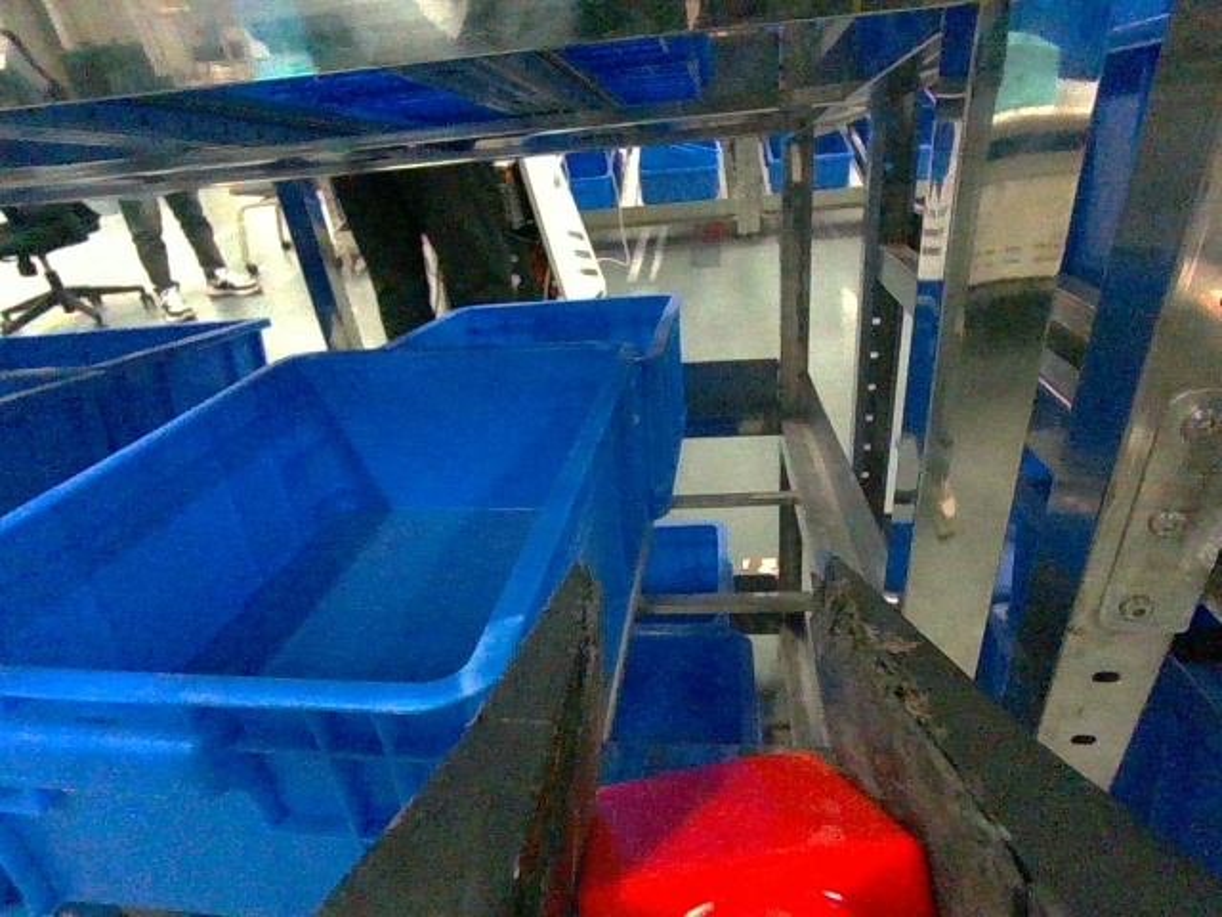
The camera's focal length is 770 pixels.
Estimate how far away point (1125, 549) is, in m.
0.346
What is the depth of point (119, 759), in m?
0.292
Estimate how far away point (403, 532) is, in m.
0.721
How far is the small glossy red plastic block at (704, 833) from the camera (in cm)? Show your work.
Actual span ~ 3.2 cm
Edges: (592, 833), (909, 833)
Span in pixels = 909 - 592 = 317 px
Depth = focal length * actual span / span in pixels = 770 * 3.2 / 317 = 7.8 cm
